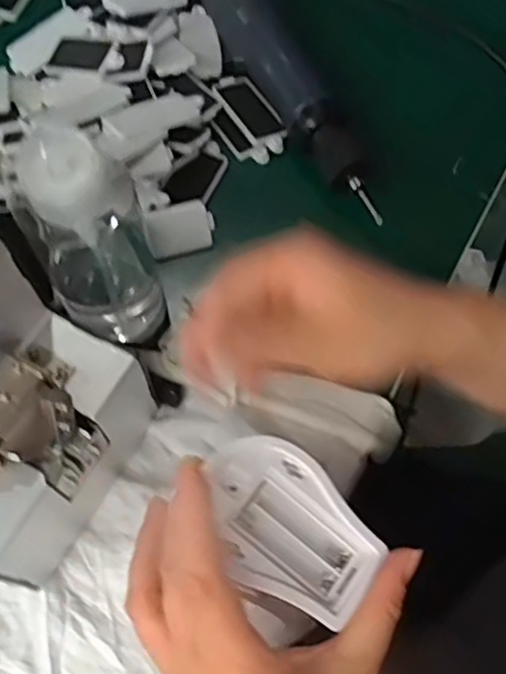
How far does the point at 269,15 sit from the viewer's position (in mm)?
494

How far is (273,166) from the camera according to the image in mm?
480

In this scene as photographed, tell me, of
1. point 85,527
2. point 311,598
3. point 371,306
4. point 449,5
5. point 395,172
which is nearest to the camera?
point 311,598

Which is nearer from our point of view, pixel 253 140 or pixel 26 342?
pixel 26 342

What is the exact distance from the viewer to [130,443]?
38.9cm

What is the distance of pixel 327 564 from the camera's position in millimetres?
278

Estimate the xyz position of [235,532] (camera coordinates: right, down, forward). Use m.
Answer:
(-0.007, 0.082, 0.267)

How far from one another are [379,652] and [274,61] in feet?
1.317

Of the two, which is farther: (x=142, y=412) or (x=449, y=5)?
(x=449, y=5)

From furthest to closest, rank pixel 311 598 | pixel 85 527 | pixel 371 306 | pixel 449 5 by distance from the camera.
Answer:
pixel 449 5
pixel 85 527
pixel 371 306
pixel 311 598

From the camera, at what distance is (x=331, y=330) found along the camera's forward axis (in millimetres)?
307

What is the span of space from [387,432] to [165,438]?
0.137 meters

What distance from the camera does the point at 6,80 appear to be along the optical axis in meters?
0.511

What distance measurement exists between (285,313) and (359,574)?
125 millimetres

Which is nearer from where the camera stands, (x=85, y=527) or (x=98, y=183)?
(x=98, y=183)

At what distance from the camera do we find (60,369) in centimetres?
32.8

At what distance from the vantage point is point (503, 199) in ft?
3.202

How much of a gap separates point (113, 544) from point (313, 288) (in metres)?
0.188

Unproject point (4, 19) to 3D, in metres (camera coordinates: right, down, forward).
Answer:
(-0.192, -0.244, 0.548)

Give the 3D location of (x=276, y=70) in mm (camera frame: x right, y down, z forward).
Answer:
(17, -186, 487)

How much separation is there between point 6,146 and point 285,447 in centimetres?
29.3

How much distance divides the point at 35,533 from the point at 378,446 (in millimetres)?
208

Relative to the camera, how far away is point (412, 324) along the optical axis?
30.7 cm
